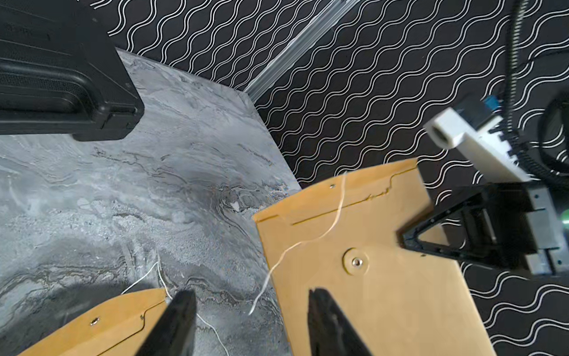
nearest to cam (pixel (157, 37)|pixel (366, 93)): pixel (157, 37)
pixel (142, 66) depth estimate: 50.7 centimeters
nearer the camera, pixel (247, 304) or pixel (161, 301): pixel (161, 301)
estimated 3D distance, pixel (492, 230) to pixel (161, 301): 31.9 centimeters
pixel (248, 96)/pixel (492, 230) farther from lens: pixel (248, 96)
